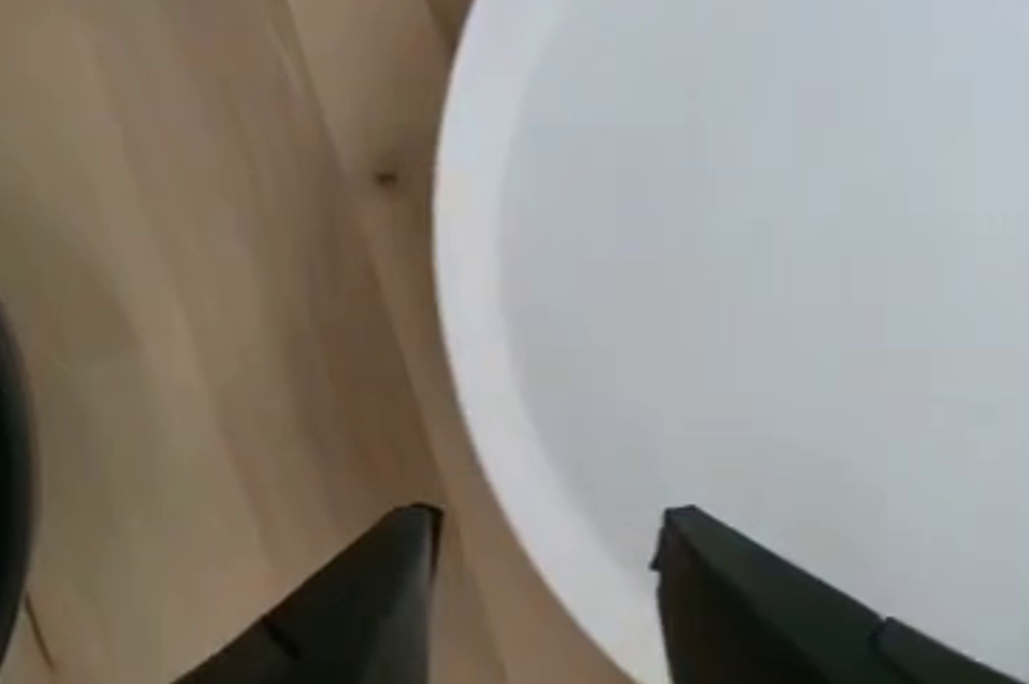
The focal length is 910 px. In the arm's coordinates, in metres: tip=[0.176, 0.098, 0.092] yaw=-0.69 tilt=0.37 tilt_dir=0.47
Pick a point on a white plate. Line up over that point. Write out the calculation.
White plate: at (909, 163)
Spot straight below the gripper: (445, 462)
Offset right in the image ≈ 0.131 m
Offset up in the image ≈ 0.082 m
Image right, in the arm's axes = (cos(yaw), sin(yaw)) = (cos(-0.69), sin(-0.69)) = (0.771, -0.637)
Image up, in the arm's axes = (-sin(yaw), cos(yaw)) = (0.637, 0.771)
Move = offset right × image right + offset up × image up = 0.131 × (0.771, -0.637) + 0.082 × (0.637, 0.771) = (0.153, -0.020) m
Target = tip + move = (0.176, 0.098) + (0.153, -0.020) = (0.329, 0.078) m
Length of the move = √(0.153² + (-0.020)²) = 0.154 m
Lined up before the move (within 0.02 m)? 0.154 ≥ 0.02, so no
